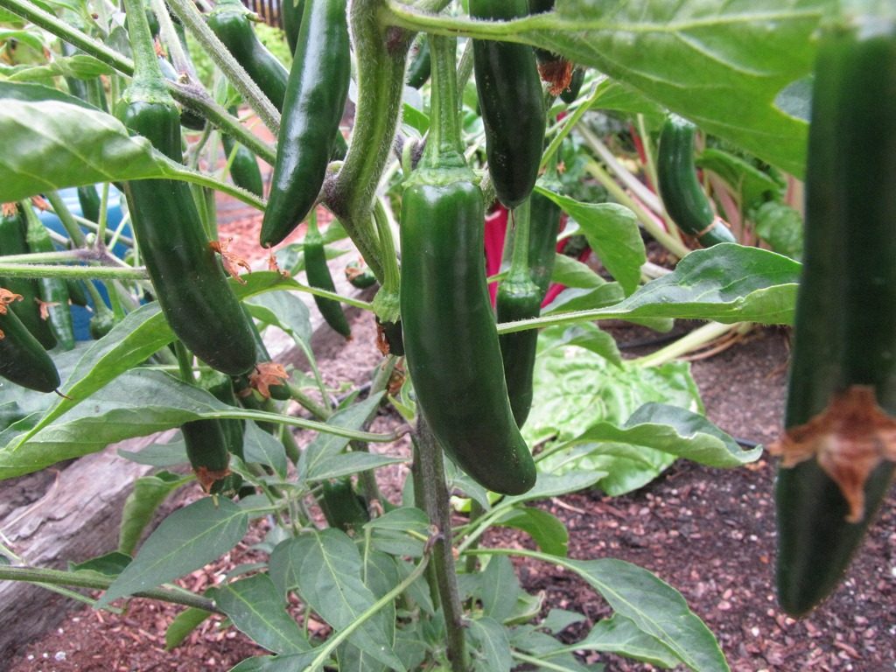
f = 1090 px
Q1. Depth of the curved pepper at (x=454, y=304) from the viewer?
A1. approx. 305 millimeters

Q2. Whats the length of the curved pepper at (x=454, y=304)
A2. approx. 127 millimeters

